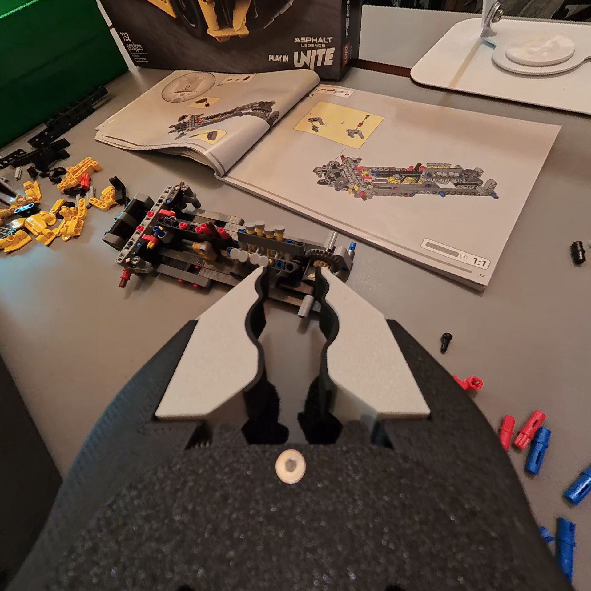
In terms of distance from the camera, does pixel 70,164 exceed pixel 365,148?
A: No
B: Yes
B
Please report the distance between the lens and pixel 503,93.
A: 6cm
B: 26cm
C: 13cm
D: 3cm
B
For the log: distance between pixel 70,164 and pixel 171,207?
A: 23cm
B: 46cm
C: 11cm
A
